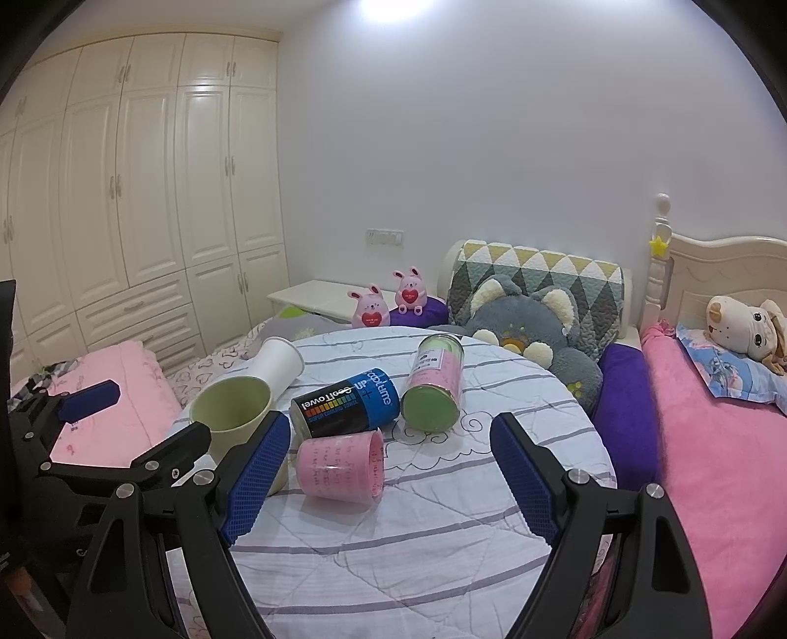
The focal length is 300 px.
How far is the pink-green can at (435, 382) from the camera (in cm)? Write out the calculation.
Actual span ≈ 5.9 cm
Edges: (407, 380), (460, 384)
Span in the image = sqrt((460 - 407)^2 + (384 - 380)^2) = 53 px
Distance from the camera = focal length * actual span / span in the image = 300 * 5.9 / 53 = 33.4 cm
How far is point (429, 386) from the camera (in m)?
0.31
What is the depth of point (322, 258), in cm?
185.3
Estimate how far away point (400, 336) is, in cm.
55.5
